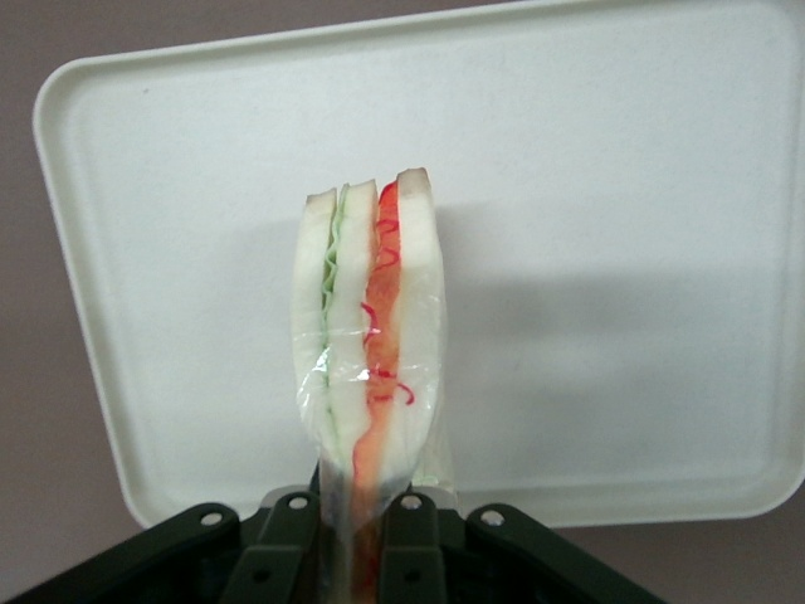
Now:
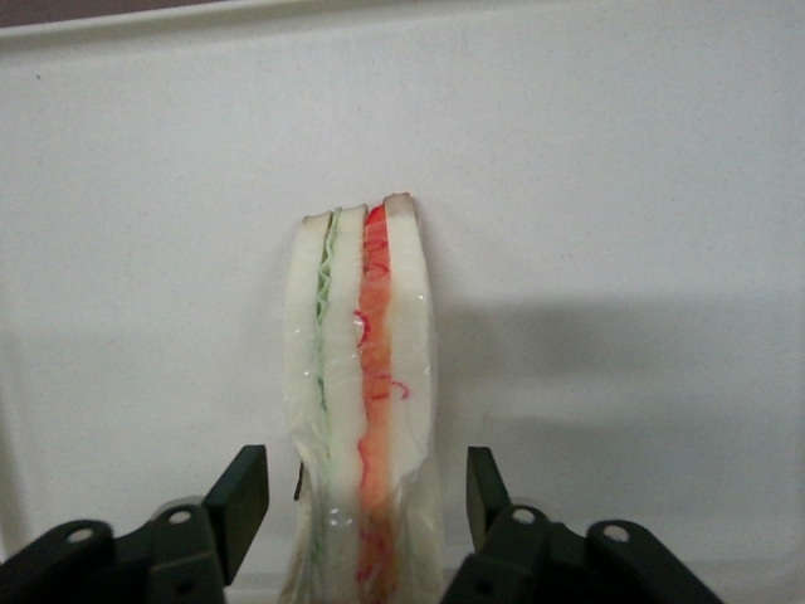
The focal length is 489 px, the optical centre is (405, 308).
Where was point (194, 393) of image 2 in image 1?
[277, 351]
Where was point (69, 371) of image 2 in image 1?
[174, 335]
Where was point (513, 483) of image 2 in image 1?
[539, 420]
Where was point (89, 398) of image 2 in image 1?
[190, 356]
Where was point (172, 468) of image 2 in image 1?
[259, 413]
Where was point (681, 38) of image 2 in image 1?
[680, 54]
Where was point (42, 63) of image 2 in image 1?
[151, 80]
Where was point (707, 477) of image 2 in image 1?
[696, 412]
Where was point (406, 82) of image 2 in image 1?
[454, 92]
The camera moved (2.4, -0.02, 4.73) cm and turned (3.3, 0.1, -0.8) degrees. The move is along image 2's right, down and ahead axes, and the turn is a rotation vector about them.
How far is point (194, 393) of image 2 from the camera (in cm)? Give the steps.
In image 1: (277, 351)
Lens distortion: small
With the camera's turn undone = (277, 351) rotated by (-3.3, -0.1, 0.8) degrees = (274, 378)
Parallax in x = 274 − 194 = 80 px
Pixels from centre = 274 − 405 = -131 px
Depth = (focal length × move right − pixels from centre × move ahead) / parallax = (489 × 2.4 − (-131) × 4.73) / 80 = (1173.6 − (-619.63)) / 80 = 1793.23 / 80 = 22.4 cm
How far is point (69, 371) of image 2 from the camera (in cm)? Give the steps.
In image 1: (174, 335)
Lens distortion: small
With the camera's turn undone = (174, 335) rotated by (-3.3, -0.1, 0.8) degrees = (171, 360)
Parallax in x = 171 − 69 = 102 px
Pixels from centre = 171 − 405 = -234 px
Depth = (focal length × move right − pixels from centre × move ahead) / parallax = (489 × 2.4 − (-234) × 4.73) / 102 = (1173.6 − (-1106.82)) / 102 = 2280.42 / 102 = 22.4 cm
